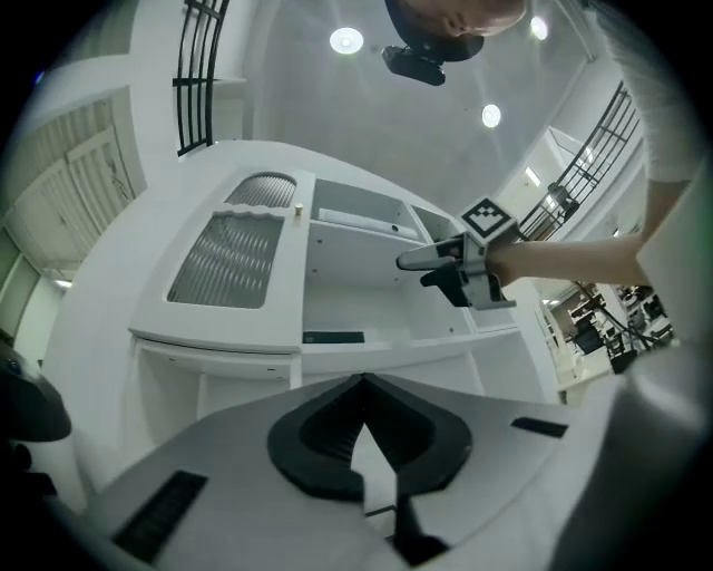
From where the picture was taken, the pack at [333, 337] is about 0.403 m away.
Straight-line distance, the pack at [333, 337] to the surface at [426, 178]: 3.991 m.
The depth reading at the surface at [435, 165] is 2.888 m.
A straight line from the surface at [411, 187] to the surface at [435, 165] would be 0.694 m long.
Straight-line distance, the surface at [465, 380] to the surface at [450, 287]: 0.512 m.
